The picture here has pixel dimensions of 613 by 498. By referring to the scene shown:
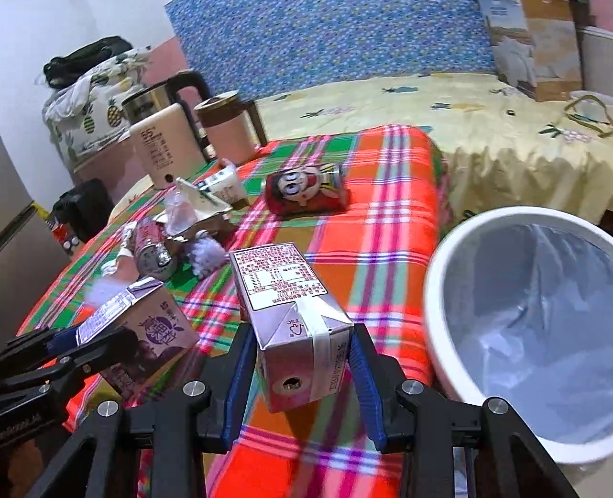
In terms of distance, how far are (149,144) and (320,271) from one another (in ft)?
1.558

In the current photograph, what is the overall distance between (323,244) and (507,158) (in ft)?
1.697

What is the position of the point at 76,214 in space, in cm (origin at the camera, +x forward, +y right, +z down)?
(99.5, -99.8, -16.4)

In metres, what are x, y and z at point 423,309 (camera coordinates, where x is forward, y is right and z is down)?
(0.195, 0.083, 0.042)

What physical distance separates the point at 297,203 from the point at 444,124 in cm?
58.8

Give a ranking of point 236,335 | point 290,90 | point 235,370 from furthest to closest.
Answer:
point 290,90, point 236,335, point 235,370

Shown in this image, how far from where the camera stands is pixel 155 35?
1200 millimetres

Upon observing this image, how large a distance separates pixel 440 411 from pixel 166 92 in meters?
0.650

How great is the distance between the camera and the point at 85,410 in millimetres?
181

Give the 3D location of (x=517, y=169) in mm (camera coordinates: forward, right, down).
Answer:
(506, 459, -178)

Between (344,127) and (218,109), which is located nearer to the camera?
(218,109)

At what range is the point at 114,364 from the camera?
0.134m

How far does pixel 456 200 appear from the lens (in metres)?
0.596

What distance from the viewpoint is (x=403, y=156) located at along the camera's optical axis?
396mm

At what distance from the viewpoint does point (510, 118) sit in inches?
25.03

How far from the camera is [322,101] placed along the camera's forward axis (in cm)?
115.4

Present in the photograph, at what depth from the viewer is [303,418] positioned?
0.158 metres

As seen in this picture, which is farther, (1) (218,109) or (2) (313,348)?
(1) (218,109)

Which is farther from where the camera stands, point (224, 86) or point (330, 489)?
point (224, 86)

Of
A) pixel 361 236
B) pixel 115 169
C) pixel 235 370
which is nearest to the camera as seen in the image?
pixel 235 370

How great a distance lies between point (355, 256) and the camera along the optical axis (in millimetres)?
259

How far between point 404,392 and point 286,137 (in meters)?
0.877

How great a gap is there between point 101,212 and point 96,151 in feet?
0.921
